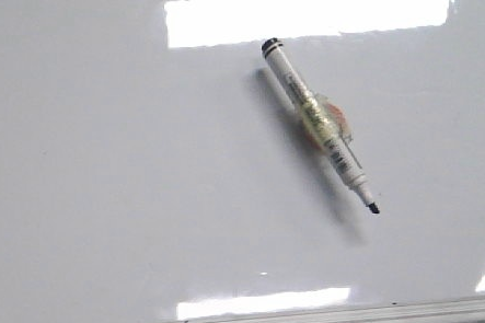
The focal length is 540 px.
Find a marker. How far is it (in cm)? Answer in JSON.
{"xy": [324, 128], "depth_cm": 35.2}
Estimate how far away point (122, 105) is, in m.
0.367
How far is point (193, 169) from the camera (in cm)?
36.2
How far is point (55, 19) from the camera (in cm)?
37.7
